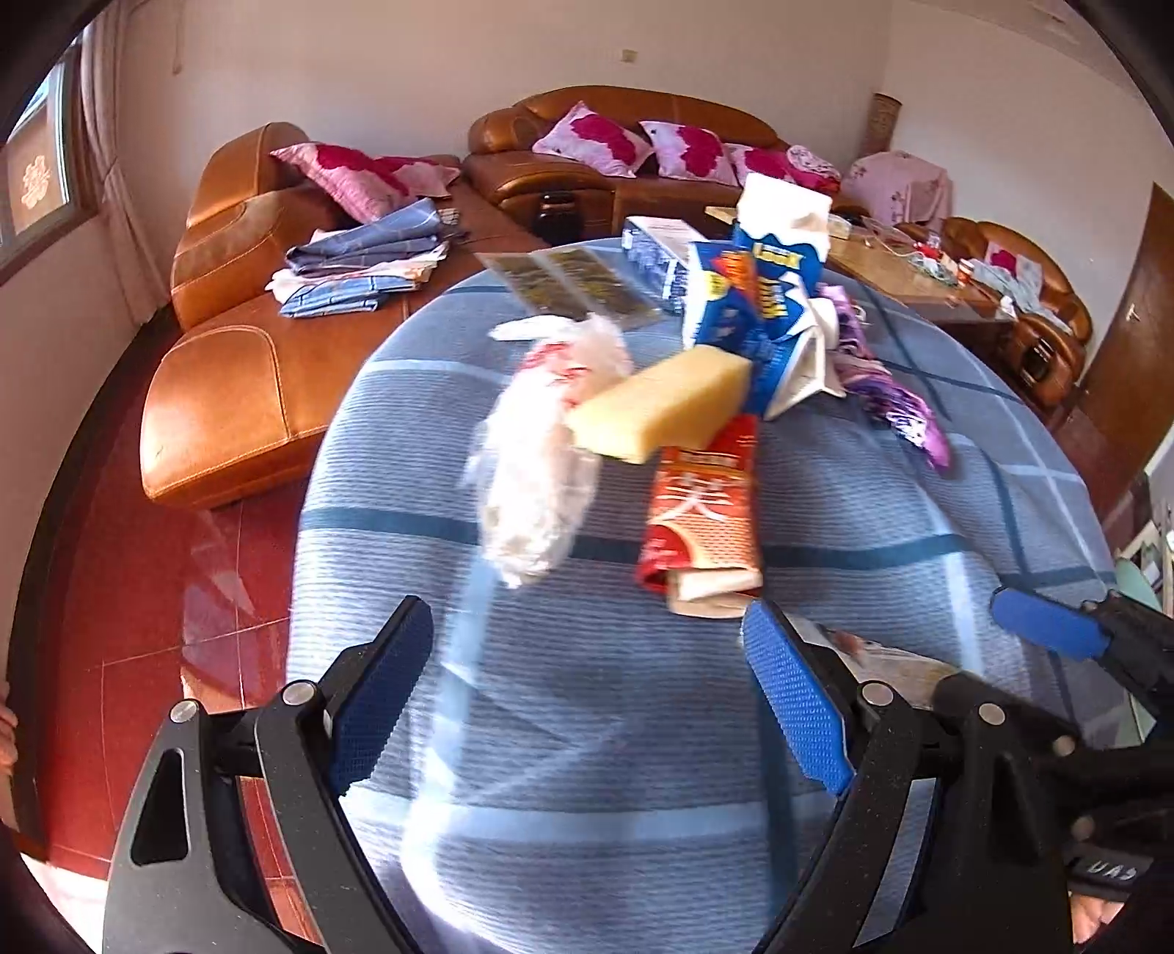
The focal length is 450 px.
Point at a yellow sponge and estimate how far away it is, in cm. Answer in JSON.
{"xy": [679, 402], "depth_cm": 16.8}
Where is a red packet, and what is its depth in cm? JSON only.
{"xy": [698, 555], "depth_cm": 15.3}
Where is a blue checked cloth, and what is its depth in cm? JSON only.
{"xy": [585, 780], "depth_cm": 10.9}
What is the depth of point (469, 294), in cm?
29.9
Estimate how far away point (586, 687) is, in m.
0.132
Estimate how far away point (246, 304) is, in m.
0.765
